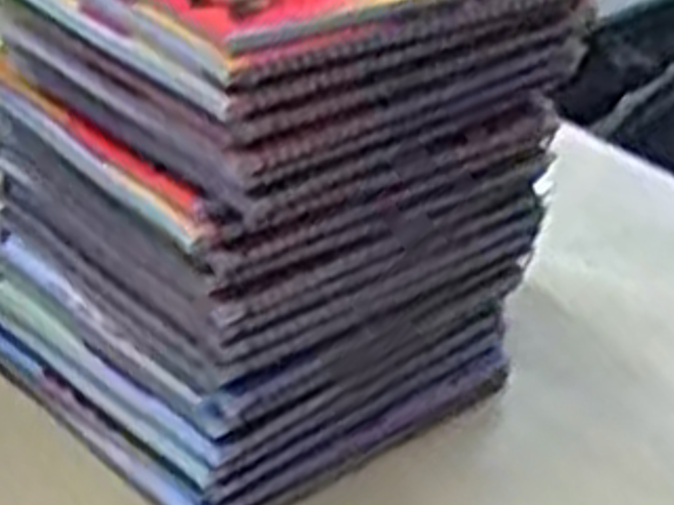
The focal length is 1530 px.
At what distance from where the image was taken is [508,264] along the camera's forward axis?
29.10 inches

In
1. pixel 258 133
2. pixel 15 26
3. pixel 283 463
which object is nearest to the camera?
pixel 258 133

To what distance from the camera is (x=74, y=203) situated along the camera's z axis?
2.138ft

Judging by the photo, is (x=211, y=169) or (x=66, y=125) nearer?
(x=211, y=169)

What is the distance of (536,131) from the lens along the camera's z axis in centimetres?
69.3

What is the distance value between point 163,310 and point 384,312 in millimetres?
105

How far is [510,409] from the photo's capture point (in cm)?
78.4

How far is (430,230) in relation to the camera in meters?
0.670

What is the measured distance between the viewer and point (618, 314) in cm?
84.6

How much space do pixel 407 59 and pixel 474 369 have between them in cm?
22.0

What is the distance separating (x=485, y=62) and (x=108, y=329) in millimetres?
195

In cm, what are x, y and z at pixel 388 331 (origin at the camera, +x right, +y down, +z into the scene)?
(2.2, 3.5, 69.0)

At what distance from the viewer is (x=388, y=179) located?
625 mm

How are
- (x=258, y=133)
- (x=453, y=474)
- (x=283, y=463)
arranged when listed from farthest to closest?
(x=453, y=474)
(x=283, y=463)
(x=258, y=133)

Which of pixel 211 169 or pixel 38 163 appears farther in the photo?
pixel 38 163

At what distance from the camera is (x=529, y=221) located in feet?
2.397

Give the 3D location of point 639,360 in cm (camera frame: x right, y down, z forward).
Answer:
(15.3, 5.6, 82.7)

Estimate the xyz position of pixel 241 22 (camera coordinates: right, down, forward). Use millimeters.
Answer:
(-34, -82, 543)

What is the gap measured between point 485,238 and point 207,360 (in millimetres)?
156

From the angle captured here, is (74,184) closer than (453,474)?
Yes

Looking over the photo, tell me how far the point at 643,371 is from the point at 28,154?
1.133 feet

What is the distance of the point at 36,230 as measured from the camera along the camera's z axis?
0.682 meters

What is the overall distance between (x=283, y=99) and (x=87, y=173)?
121 millimetres
